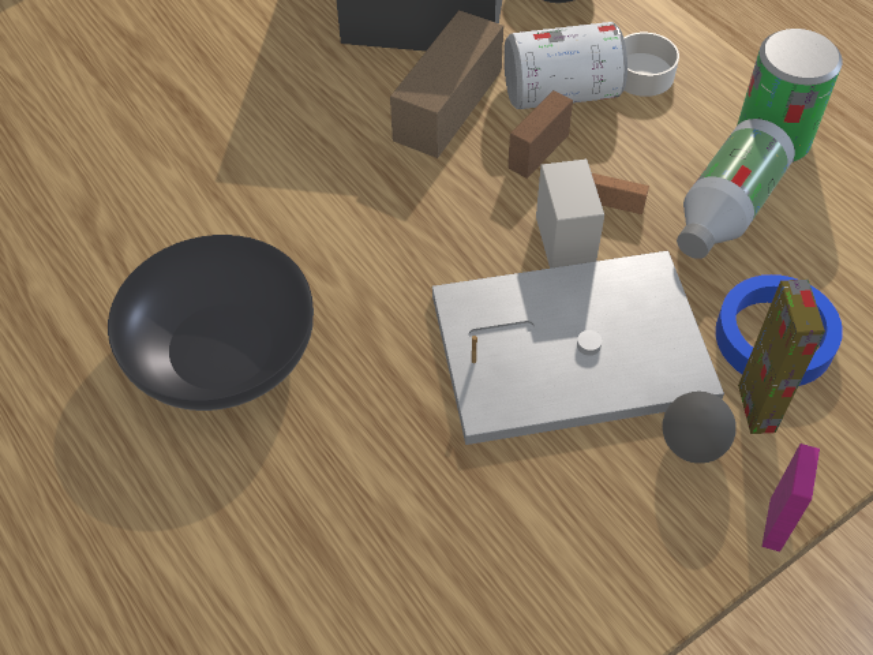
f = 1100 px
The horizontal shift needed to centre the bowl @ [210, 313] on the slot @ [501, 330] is 0.242 meters.
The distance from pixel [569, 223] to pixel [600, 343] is 0.107 meters.
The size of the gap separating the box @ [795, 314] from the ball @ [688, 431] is 0.021 meters.
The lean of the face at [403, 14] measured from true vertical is 0°.
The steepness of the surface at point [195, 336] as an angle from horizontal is 0°.
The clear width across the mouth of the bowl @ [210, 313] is 0.167 meters.
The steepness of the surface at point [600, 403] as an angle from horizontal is 0°.
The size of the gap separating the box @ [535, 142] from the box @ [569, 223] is 0.048 meters.
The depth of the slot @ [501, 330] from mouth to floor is 0.003 meters.
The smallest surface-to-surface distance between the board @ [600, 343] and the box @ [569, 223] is 0.005 meters.
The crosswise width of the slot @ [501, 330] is 0.012 meters.
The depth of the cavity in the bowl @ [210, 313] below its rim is 0.048 meters.
